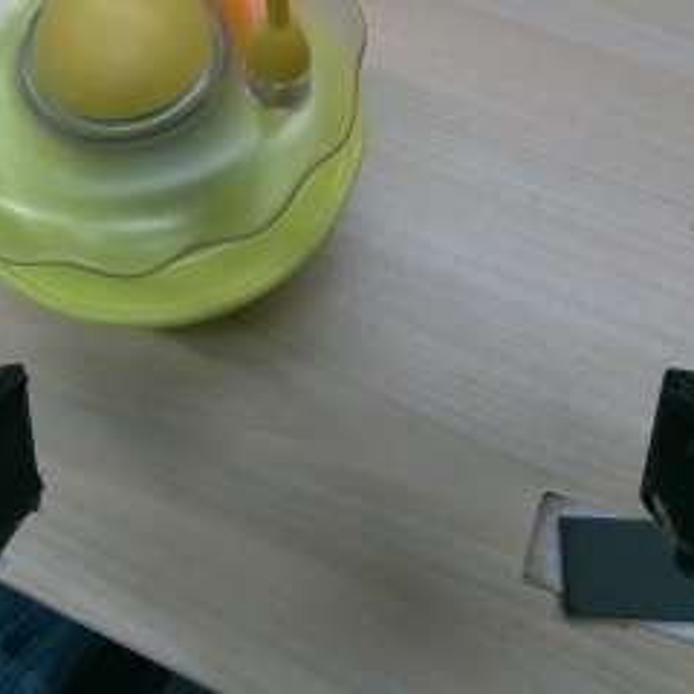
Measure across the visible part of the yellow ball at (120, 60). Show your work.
Real size: about 3.0 cm
Edge pixels: (30, 60), (209, 60)
Apparent size = 209 - 30 = 179 px
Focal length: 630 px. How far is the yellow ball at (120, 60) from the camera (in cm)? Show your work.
Distance = focal length * real size / apparent size = 630 * 3.0 / 179 = 10.6 cm
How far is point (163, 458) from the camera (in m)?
0.145
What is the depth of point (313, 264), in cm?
15.7
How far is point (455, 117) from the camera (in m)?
0.168
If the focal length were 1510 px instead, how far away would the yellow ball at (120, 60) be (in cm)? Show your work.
Distance = focal length * real size / apparent size = 1510 * 3.0 / 179 = 25.3 cm
